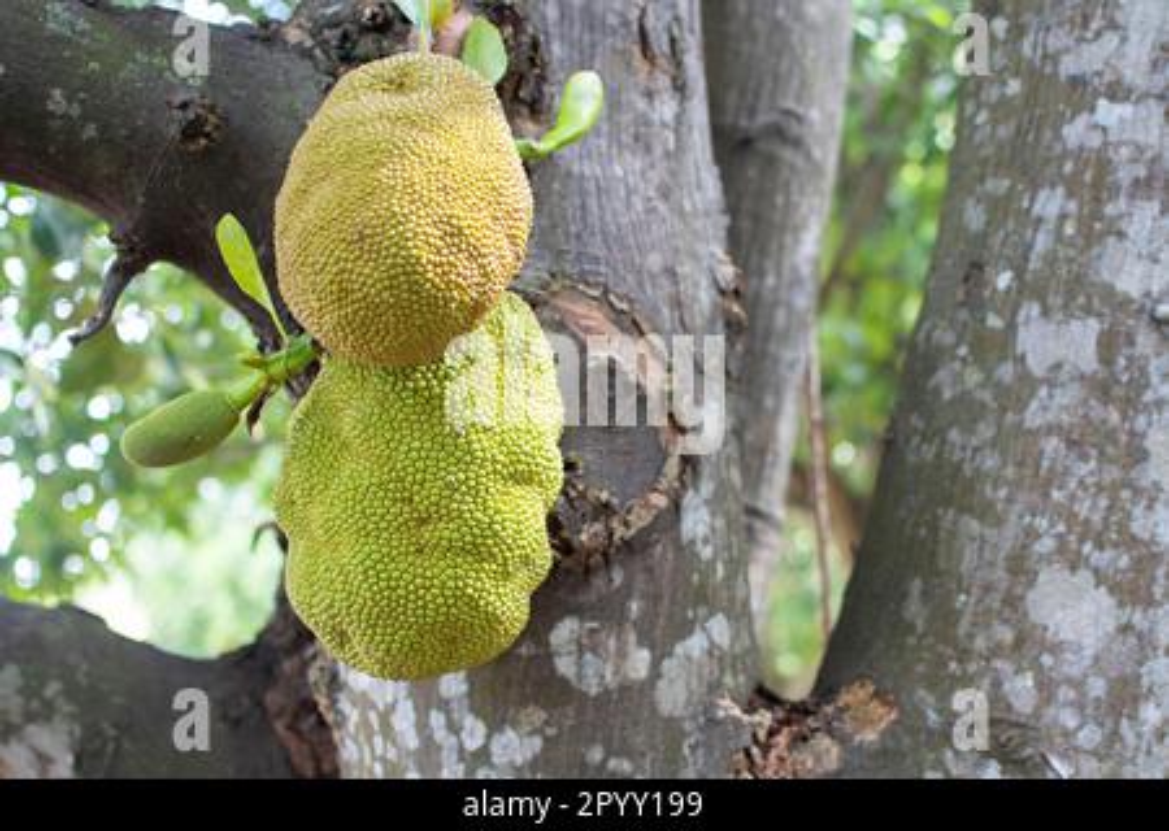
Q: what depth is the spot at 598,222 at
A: about 1.98 m
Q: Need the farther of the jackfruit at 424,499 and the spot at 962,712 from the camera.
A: the spot at 962,712
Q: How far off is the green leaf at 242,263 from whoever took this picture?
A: about 1.67 m
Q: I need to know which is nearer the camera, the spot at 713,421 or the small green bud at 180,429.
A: the small green bud at 180,429
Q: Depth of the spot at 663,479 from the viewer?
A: about 1.95 m
